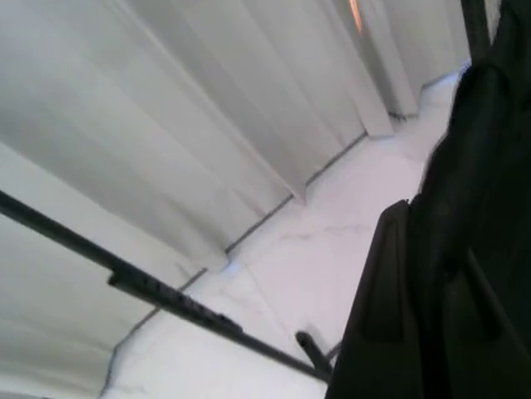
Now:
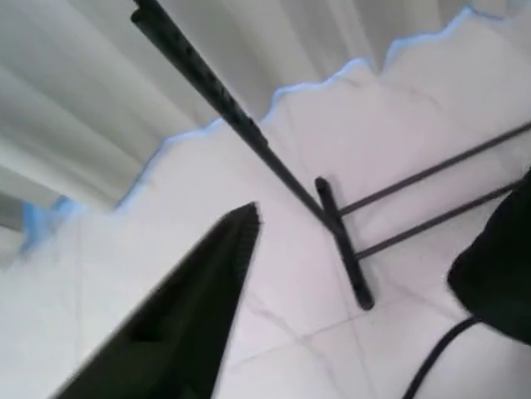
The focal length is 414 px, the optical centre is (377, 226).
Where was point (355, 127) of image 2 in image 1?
[317, 274]
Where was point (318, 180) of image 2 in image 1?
[298, 334]
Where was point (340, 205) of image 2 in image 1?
[325, 351]
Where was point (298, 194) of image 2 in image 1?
[284, 361]
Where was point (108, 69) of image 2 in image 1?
[82, 295]
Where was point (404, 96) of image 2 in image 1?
[352, 233]
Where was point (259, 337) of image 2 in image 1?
out of view
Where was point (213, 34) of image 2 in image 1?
[171, 236]
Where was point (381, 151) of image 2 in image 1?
[347, 288]
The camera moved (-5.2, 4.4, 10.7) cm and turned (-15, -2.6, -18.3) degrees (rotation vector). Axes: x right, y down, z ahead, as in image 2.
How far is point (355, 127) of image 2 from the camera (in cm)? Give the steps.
Same point in image 1: (317, 274)
Lens distortion: small
With the camera's turn undone = (317, 274) rotated by (15, 2.6, 18.3) degrees = (341, 148)
Shift in y = 148 - 127 = 21 px
Pixels from centre = 148 - 226 = -78 px
Depth = (focal length * move down - pixels from centre * move ahead) / shift = (414 * 4.4 - (-78) * 10.7) / 21 = (1821.6 - (-834.6)) / 21 = 2656.2 / 21 = 126.5 cm
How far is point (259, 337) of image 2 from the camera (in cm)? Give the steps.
Same point in image 1: out of view, so can't triangulate
Depth by eye ~ 105.8 cm
